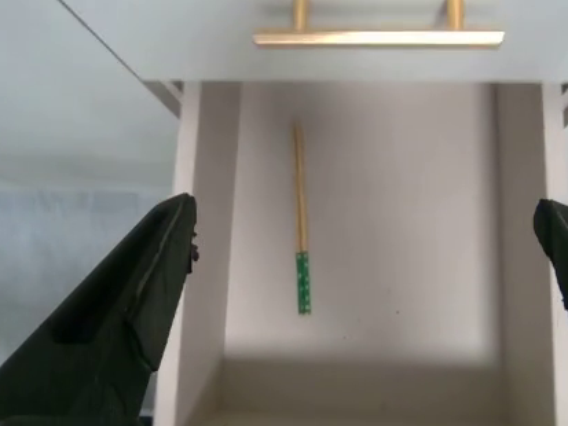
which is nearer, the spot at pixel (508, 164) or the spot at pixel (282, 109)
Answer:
I'd say the spot at pixel (508, 164).
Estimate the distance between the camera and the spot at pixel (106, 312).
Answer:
Roughly 8.9 centimeters.
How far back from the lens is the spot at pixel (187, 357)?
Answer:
40.4 centimeters from the camera.
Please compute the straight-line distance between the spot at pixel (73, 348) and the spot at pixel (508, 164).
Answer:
It comes to 45.5 centimeters.
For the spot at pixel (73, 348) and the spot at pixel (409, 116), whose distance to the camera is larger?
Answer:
The spot at pixel (409, 116) sits farther back.
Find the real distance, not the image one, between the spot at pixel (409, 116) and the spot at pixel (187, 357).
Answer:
Around 34.1 centimeters, point to point.
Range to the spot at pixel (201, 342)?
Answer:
Somewhere near 43.6 centimeters.
